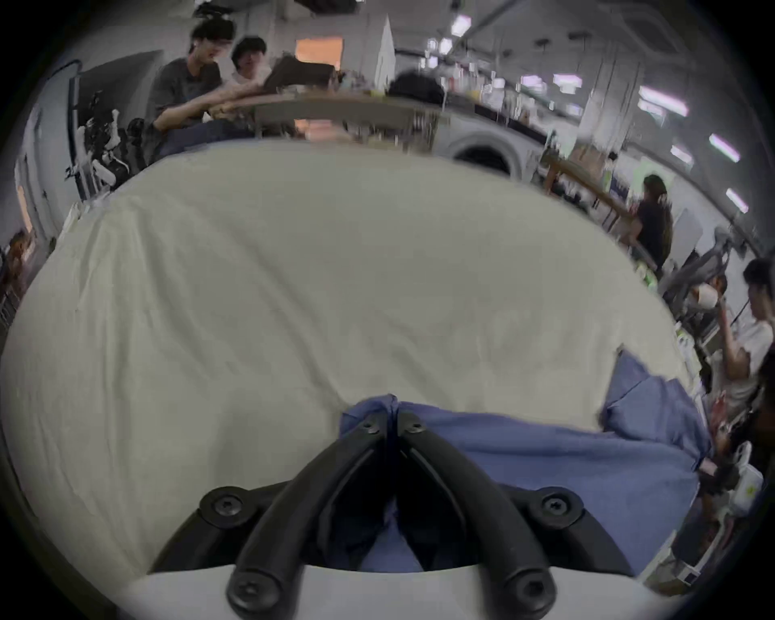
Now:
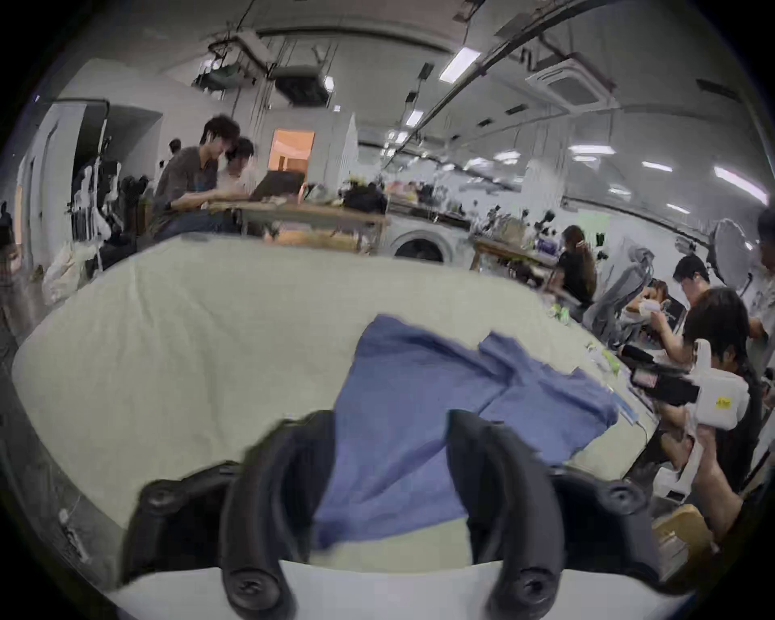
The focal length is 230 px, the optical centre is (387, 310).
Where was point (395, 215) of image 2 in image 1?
[455, 110]
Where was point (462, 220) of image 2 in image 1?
[536, 132]
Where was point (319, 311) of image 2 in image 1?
[351, 226]
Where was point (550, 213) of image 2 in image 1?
[613, 153]
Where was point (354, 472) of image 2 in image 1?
out of view
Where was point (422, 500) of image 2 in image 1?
out of view
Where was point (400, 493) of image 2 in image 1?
out of view
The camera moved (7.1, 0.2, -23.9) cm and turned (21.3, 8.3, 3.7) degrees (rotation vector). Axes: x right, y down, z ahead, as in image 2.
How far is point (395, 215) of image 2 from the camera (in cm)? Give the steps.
In image 1: (455, 110)
Lens distortion: too large to triangulate
Depth by eye ~ 130.8 cm
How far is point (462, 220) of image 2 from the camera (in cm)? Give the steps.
In image 1: (536, 132)
Lens distortion: too large to triangulate
Depth by eye ~ 137.6 cm
